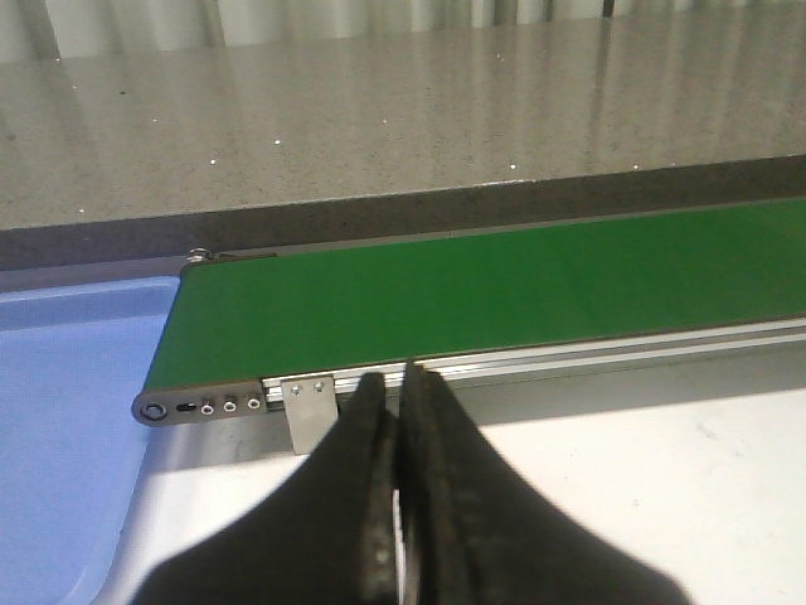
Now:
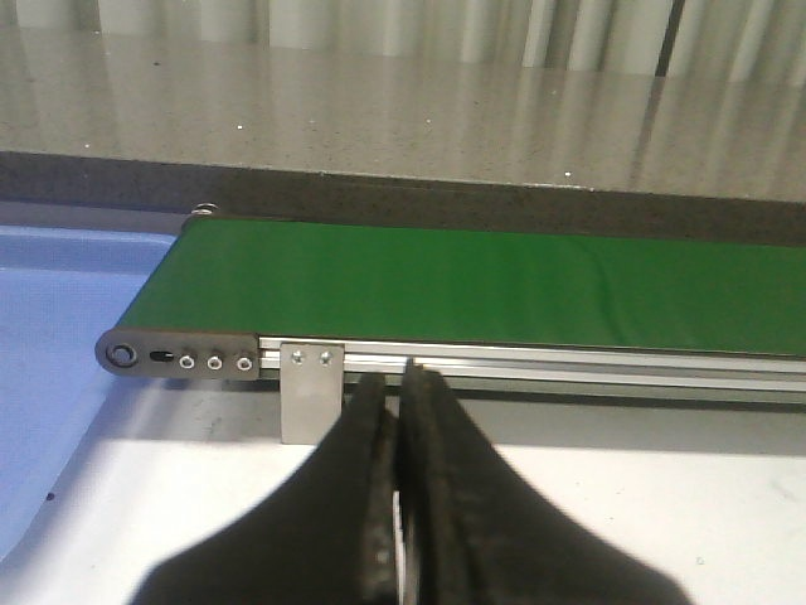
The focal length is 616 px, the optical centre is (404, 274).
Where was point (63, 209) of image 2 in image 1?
[72, 269]
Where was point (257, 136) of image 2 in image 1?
[230, 170]
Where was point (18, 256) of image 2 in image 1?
[41, 316]
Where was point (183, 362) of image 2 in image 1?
[204, 410]
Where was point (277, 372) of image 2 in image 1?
[281, 403]
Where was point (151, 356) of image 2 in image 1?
[178, 408]
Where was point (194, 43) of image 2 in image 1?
[153, 56]
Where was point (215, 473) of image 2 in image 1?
[246, 489]
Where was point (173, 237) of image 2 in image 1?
[174, 280]
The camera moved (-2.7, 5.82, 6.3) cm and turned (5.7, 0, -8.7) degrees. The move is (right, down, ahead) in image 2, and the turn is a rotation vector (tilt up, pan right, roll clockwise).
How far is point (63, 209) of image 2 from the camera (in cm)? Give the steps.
Same point in image 1: (72, 269)
Lens distortion: small
With the camera's turn undone = (72, 269) rotated by (-5.7, 0, 8.7) degrees = (72, 280)
Shift in y = 280 - 209 = 71 px
Pixels from centre = 280 - 274 = 6 px
Depth = (focal length * move down - pixels from centre * move ahead) / shift = (616 * 5.82 - 6 * 6.3) / 71 = (3585.12 - 37.8) / 71 = 3547.32 / 71 = 50.0 cm
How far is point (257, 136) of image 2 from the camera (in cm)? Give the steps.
Same point in image 1: (230, 170)
Lens distortion: small
With the camera's turn undone = (230, 170) rotated by (-5.7, 0, 8.7) degrees = (245, 207)
Shift in y = 207 - 136 = 71 px
Pixels from centre = 207 - 274 = -67 px
Depth = (focal length * move down - pixels from centre * move ahead) / shift = (616 * 5.82 - (-67) * 6.3) / 71 = (3585.12 - (-422.1)) / 71 = 4007.22 / 71 = 56.4 cm
